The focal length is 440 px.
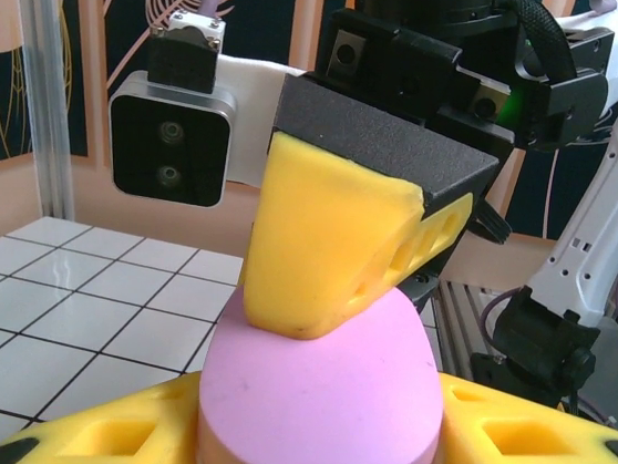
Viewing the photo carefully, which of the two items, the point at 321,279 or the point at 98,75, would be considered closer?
the point at 321,279

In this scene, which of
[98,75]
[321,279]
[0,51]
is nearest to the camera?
[321,279]

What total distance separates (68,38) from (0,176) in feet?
0.832

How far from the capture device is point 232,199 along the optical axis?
786 millimetres

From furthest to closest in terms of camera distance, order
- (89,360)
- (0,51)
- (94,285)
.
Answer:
(0,51) > (94,285) > (89,360)

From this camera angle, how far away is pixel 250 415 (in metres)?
0.063

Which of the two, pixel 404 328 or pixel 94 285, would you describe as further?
pixel 94 285

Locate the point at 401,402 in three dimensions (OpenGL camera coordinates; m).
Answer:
(0.014, -0.026, -0.067)

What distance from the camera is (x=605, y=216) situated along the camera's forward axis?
0.390 metres

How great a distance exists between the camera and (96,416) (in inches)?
2.61

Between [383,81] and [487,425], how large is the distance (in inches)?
3.85

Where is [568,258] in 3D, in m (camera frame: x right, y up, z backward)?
(0.245, -0.025, -0.408)

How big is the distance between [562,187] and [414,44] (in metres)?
0.680

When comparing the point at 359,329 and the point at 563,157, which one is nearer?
the point at 359,329

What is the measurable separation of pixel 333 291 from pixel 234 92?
10.2cm

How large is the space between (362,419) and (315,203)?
0.039 metres

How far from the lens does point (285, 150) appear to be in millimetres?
87

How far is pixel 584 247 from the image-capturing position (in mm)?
402

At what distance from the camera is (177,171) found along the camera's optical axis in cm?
15.7

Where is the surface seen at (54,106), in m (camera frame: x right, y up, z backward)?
(-0.440, 0.217, -0.756)

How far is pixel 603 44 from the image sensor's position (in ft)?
0.751

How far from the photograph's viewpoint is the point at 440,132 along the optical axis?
0.416ft
